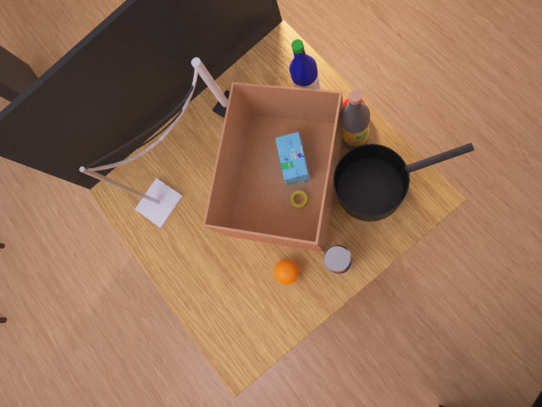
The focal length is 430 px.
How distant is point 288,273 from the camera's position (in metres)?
1.206

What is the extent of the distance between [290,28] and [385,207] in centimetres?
66.6

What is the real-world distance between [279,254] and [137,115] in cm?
62.7

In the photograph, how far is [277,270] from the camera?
47.94 inches

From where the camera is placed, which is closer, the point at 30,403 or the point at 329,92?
the point at 329,92

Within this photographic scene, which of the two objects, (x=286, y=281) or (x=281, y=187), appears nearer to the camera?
(x=286, y=281)

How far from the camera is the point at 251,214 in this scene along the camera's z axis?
1.325 m

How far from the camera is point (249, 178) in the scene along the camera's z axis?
1.348 meters

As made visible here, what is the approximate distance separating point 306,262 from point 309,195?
0.656ft

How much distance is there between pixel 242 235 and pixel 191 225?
0.253 meters

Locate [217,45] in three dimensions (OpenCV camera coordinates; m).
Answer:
(-0.168, -0.498, 1.364)

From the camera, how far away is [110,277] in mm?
2126

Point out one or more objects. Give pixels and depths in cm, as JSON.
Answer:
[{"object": "pot", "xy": [379, 179], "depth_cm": 126.8}, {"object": "bottle", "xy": [303, 68], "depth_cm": 114.5}, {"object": "can", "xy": [337, 259], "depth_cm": 114.3}]

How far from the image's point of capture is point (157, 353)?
2.008 metres

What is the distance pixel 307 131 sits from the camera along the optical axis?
134.0cm

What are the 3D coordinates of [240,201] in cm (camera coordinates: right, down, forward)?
(-9.5, -0.5, 133.9)

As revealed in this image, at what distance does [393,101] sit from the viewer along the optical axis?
2.019 meters
